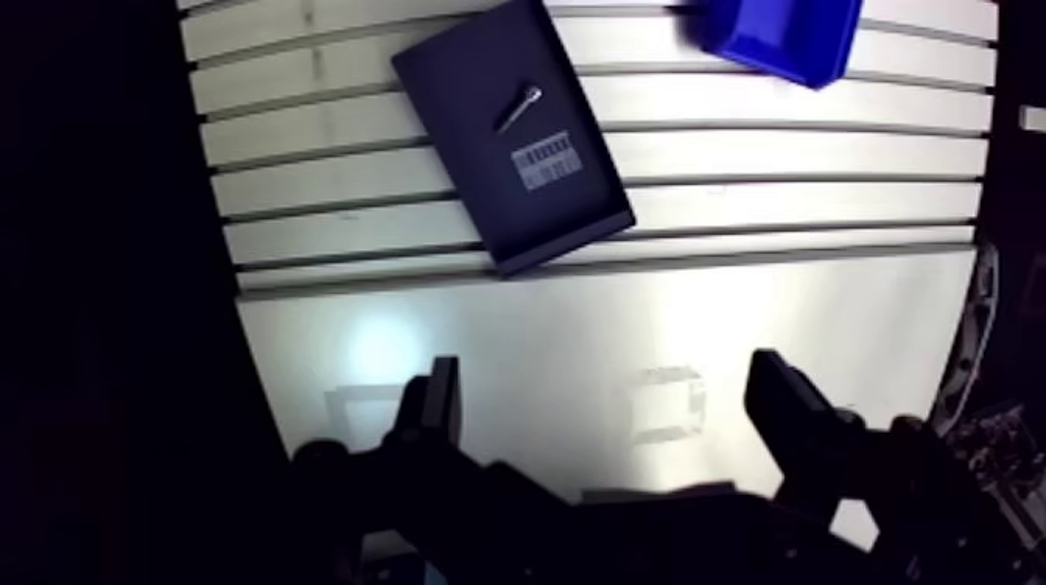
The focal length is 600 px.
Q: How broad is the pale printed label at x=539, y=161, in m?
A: 0.037 metres
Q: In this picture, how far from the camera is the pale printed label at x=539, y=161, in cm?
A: 49.0 centimetres
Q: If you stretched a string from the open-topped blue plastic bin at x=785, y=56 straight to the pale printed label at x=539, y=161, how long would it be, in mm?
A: 235 millimetres
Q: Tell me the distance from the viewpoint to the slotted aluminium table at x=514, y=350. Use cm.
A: 56.7 centimetres
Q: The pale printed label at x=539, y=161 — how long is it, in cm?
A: 5.2 centimetres
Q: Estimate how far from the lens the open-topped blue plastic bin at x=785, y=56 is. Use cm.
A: 43.7 centimetres
